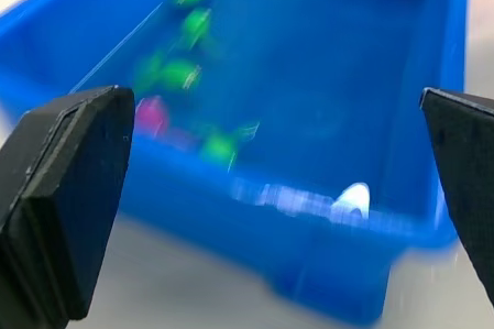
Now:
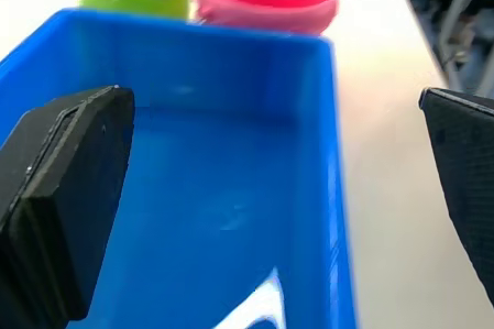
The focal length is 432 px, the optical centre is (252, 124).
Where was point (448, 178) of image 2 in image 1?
on the gripper
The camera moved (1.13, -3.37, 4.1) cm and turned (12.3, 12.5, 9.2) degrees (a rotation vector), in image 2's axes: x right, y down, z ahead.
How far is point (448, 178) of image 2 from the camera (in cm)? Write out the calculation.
Same point in image 1: it moves with the camera, so can't triangulate
Depth ≈ 8.8 cm
